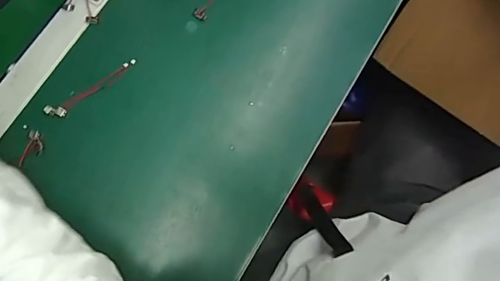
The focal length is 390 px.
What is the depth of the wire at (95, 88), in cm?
45.0
